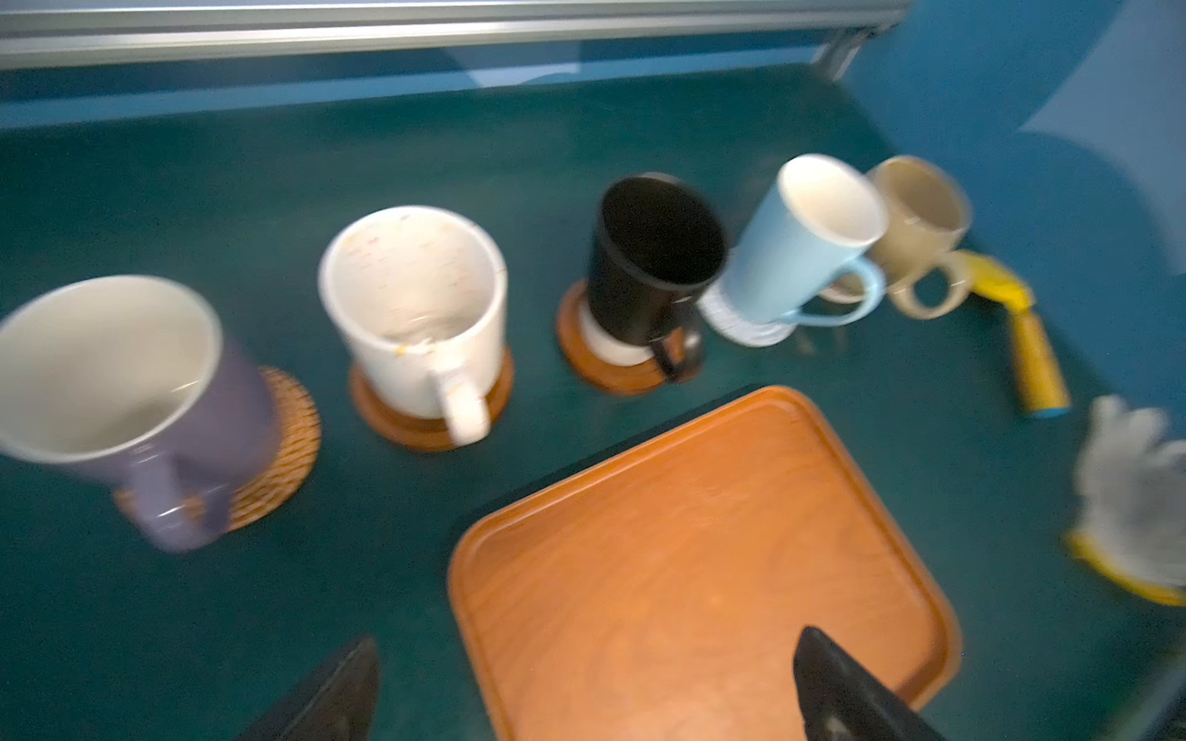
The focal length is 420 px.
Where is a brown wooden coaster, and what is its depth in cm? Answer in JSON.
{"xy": [619, 379], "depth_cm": 31.9}
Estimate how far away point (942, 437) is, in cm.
37.5
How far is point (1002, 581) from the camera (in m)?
0.33
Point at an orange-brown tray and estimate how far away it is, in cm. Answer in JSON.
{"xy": [636, 593], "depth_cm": 26.9}
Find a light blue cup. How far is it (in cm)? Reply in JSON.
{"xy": [800, 260], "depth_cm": 30.3}
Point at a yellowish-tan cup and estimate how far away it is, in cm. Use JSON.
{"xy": [928, 207], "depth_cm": 37.2}
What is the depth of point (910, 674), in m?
0.28
